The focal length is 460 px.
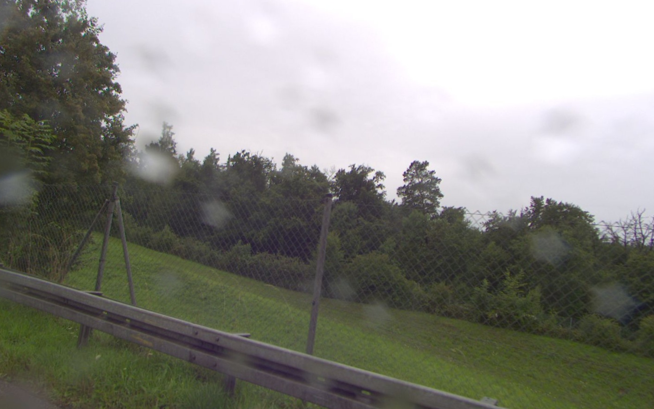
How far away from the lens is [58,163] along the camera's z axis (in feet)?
49.3

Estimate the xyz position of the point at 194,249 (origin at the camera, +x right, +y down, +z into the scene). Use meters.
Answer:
(-16.92, 5.60, 57.28)

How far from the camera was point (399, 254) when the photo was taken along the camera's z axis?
65.6 meters

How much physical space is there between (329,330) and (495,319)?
14.6 meters

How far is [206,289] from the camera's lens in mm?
41536

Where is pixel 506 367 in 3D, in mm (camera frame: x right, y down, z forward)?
(12776, 11218, 33136)

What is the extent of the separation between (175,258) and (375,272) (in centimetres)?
2698

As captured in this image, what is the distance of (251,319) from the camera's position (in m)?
35.0

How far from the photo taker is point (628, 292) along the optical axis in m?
50.2

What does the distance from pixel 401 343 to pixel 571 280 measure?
94.7 feet

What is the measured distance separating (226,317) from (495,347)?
2095cm

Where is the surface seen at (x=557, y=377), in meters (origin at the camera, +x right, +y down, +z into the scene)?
(15.74, 11.45, 31.98)

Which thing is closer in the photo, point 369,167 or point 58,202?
point 58,202

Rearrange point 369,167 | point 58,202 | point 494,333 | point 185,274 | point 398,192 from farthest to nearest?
point 369,167, point 398,192, point 185,274, point 494,333, point 58,202

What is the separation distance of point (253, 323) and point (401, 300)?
15.0 m

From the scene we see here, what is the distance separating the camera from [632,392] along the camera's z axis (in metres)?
30.4

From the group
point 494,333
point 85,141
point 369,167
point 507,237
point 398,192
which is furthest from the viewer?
point 369,167

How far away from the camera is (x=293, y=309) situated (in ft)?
125

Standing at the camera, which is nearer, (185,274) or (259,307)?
(259,307)

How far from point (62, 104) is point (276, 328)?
22410 millimetres

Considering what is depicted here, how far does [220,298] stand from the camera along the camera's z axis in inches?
1547

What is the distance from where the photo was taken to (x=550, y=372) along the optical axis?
32602mm

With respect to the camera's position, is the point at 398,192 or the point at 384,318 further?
the point at 398,192
